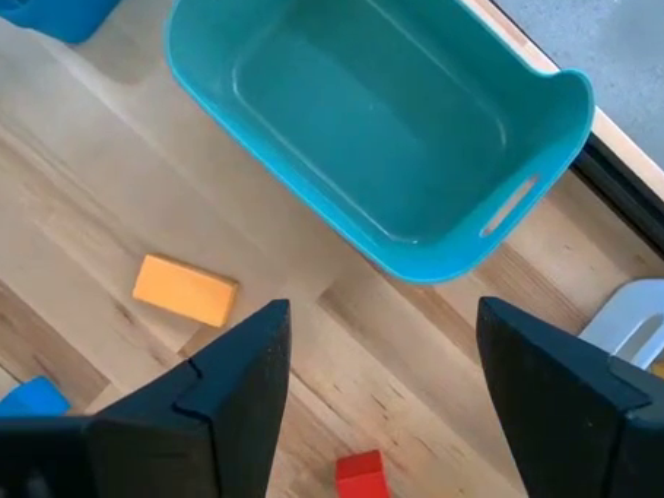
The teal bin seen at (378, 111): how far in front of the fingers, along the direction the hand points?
23.2 cm.
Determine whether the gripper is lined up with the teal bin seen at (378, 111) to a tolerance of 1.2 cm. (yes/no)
No.
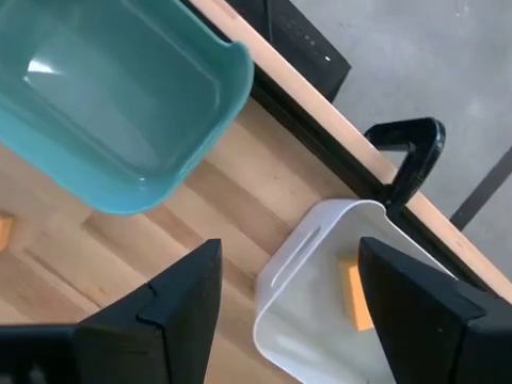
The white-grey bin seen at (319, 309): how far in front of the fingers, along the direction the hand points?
18.7 cm.
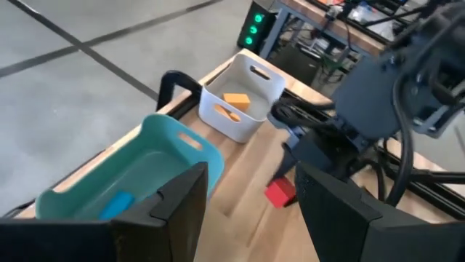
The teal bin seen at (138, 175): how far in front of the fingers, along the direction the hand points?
22.2 cm.
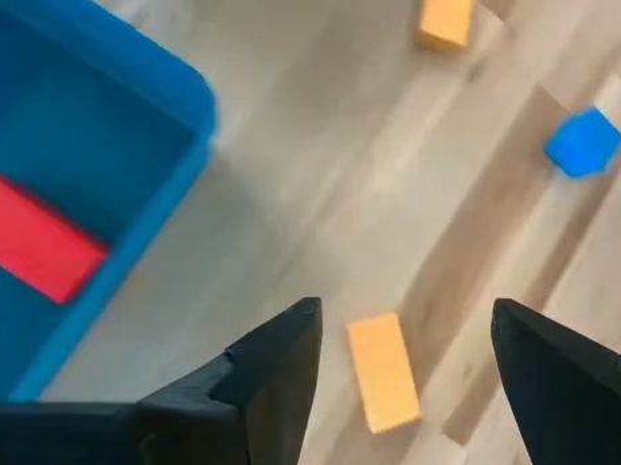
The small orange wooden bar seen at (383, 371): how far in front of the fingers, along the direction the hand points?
11.4 cm.
